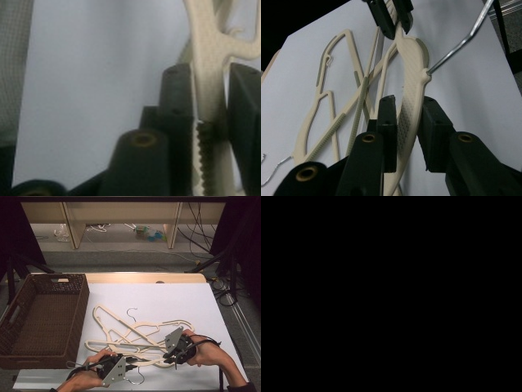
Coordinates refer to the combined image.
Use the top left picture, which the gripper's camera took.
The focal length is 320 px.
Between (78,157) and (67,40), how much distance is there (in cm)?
5.8

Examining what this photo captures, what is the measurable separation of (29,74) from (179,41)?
0.075m

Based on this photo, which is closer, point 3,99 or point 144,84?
point 144,84

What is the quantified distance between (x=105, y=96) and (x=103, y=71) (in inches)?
0.48

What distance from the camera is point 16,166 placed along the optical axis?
163 millimetres

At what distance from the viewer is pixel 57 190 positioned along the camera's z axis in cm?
5.9

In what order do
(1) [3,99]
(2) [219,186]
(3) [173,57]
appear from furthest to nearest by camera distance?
(1) [3,99] → (3) [173,57] → (2) [219,186]

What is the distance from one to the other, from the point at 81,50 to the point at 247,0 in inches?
3.40

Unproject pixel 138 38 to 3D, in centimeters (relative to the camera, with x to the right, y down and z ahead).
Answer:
(0.4, -3.0, 15.6)

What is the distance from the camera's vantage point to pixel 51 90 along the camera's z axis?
0.162 m

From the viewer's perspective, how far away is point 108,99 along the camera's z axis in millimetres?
157

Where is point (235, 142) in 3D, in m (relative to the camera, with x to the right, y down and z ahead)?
(0.027, 0.012, 0.079)

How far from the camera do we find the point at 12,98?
23.7 centimetres

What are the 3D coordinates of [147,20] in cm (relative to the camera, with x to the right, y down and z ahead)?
(0.9, -3.9, 15.6)

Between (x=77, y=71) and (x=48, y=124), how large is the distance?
0.093 ft

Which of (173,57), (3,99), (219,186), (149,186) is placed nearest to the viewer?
(149,186)

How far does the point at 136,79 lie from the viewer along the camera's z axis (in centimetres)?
15.6

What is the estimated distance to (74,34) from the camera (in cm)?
16.2

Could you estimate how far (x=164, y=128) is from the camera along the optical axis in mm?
70

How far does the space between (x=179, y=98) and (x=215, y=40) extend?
0.019m

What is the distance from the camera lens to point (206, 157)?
0.276ft

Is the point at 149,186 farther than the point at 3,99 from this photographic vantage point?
No

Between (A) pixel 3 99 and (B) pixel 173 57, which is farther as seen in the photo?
(A) pixel 3 99
